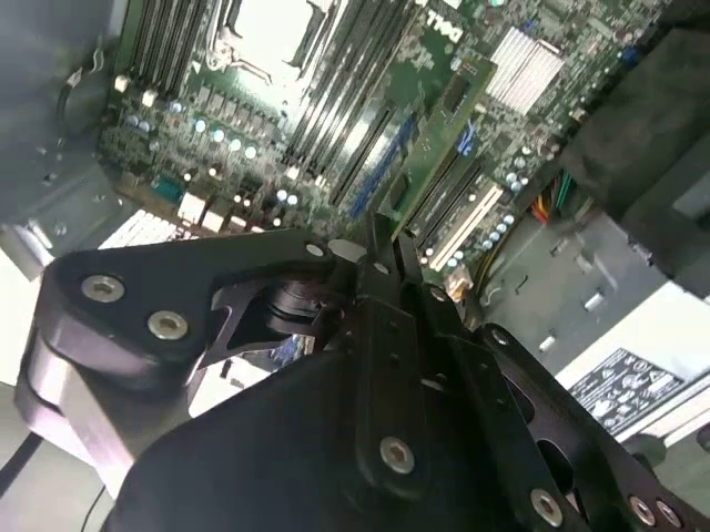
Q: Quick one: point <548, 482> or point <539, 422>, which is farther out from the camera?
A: Point <539, 422>
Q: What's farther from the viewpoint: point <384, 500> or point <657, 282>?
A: Point <657, 282>
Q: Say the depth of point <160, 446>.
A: Around 5.8 cm
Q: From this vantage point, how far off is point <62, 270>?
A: Around 7.3 cm
